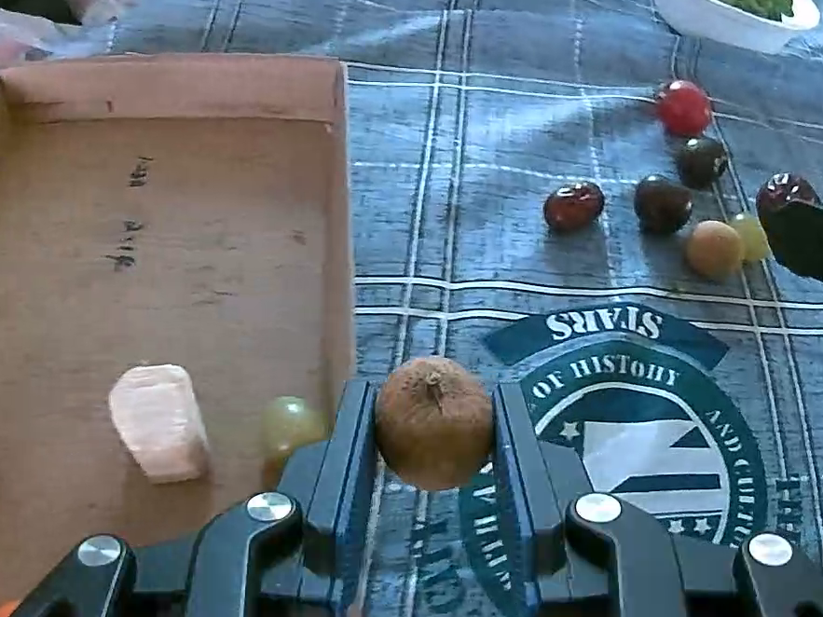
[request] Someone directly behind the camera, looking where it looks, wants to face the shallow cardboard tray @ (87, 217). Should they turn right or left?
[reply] Left.
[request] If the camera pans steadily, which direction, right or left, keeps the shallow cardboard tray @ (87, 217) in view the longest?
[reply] Left.
